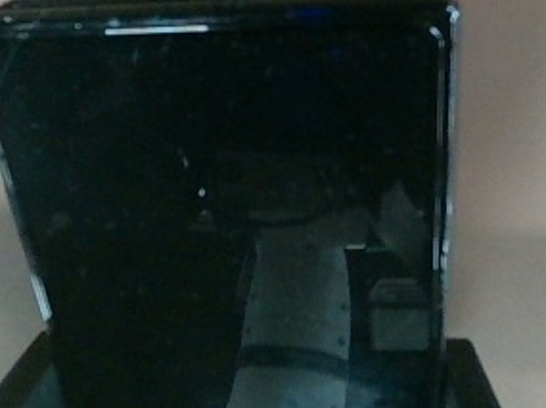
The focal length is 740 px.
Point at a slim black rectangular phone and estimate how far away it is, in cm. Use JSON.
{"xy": [223, 154], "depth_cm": 11.5}
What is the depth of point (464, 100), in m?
0.13
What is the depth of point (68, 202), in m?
0.12
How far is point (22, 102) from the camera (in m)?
0.11
